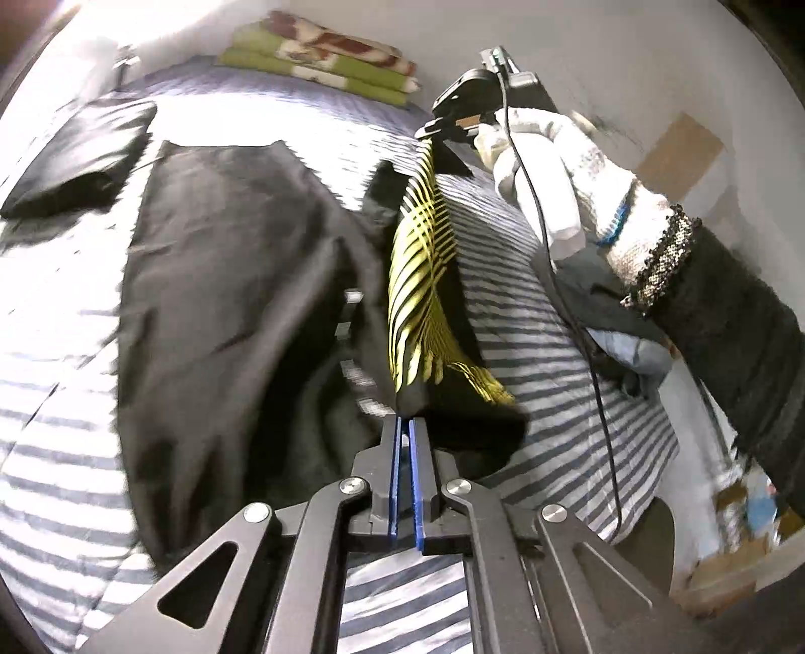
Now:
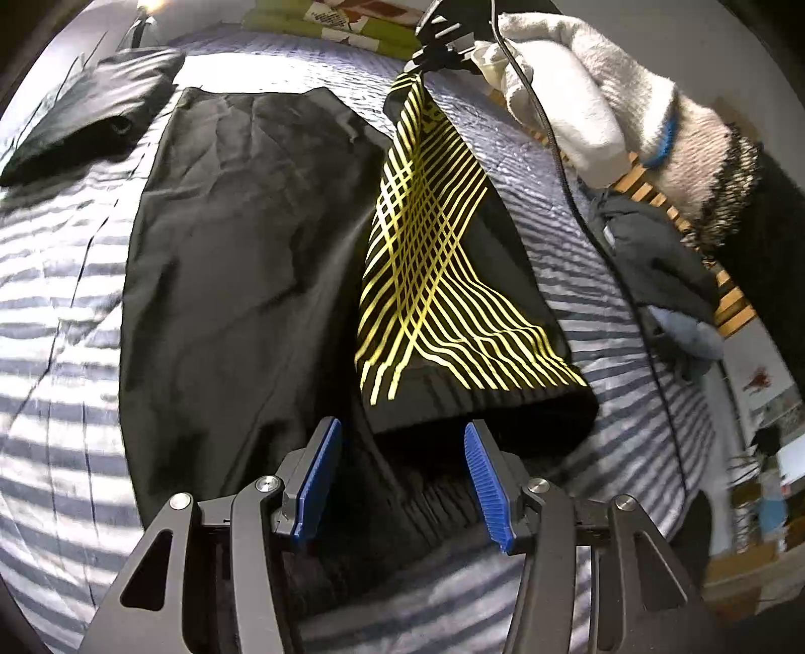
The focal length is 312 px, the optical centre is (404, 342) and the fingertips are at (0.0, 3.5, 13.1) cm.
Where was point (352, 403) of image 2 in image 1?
[291, 429]
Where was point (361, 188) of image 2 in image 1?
[306, 242]
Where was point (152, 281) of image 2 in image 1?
[136, 325]
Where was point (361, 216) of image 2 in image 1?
[304, 270]
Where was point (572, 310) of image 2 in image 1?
[501, 341]
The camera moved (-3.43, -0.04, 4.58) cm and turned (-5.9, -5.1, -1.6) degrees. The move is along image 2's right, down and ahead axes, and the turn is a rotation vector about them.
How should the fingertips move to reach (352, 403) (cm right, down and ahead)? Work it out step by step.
In image 1: (291, 429)
Lens distortion: too large to triangulate
Depth by eye ≈ 15.6 cm
Right of the camera = (x - centre x) × depth / focal length = (352 - 404) × 15.6 / 312 = -2.6 cm
Down from the camera = (y - centre y) × depth / focal length = (403 - 342) × 15.6 / 312 = 3.1 cm
From the fingertips = (right, down, depth) - fingertips = (-2.6, 3.1, 15.6) - (0.0, 3.5, 13.1) = (-2.6, -0.4, 2.5) cm
Would the fingertips close on that exact spot? no
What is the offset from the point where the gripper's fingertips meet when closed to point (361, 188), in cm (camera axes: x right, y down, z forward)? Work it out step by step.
In image 1: (306, 242)
Lens distortion: too large to triangulate
Depth by eye ≈ 24.6 cm
Right of the camera ≈ -3.7 cm
Down from the camera ≈ -13.4 cm
From the fingertips = (right, down, depth) - fingertips = (-3.7, -13.4, 24.6) - (0.0, 3.5, 13.1) = (-3.7, -16.9, 11.5) cm
Would the fingertips close on that exact spot? no
